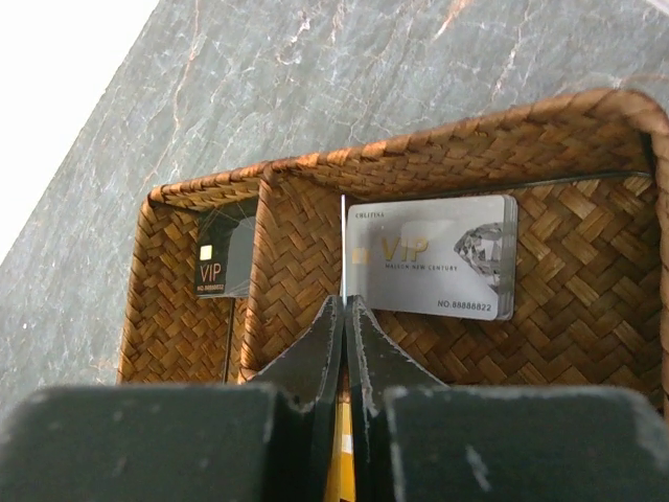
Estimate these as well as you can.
The silver card seen at 433,256 and the dark card seen at 224,263: which one is nearer to the camera? Answer: That's the silver card.
Compare the depth of the thin white card seen at 343,246 and the point at 144,119. Which is farther? Answer: That would be the point at 144,119.
I'd like to know the distance between the silver card seen at 433,256 and the point at 506,316. (Unit: cm) No need to be exact. Answer: About 4 cm.
